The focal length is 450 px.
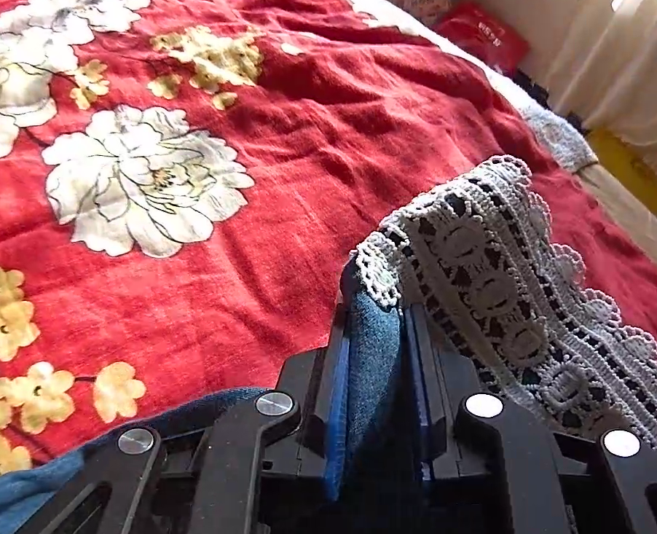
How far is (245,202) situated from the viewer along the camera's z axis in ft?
0.747

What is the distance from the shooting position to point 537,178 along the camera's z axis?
317 mm

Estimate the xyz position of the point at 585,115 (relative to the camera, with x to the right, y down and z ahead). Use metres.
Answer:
(0.841, -0.483, 1.237)

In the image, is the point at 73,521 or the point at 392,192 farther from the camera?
the point at 392,192

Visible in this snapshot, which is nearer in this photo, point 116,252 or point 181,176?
point 116,252

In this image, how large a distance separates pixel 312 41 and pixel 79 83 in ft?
0.575

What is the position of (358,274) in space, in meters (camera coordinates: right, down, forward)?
(0.008, 0.002, 0.118)

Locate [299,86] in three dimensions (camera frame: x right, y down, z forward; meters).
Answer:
(-0.021, -0.118, 0.278)

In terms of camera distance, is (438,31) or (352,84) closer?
(352,84)

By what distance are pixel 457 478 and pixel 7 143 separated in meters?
0.255

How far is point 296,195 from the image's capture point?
239 millimetres

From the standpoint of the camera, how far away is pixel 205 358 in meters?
0.174

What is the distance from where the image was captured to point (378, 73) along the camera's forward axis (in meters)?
0.295

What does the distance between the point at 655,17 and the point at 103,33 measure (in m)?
1.410

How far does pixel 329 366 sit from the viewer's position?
97 mm

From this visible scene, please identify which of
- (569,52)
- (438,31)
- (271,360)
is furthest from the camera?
(438,31)

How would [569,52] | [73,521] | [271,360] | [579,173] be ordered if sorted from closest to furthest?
[73,521], [271,360], [579,173], [569,52]

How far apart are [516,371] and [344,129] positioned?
19.2 cm

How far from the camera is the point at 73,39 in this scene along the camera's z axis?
0.865ft

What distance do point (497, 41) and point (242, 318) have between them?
1.507m

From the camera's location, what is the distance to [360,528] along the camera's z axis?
3.80 inches

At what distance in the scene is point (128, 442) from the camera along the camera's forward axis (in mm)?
72

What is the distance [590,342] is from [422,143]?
17.9cm
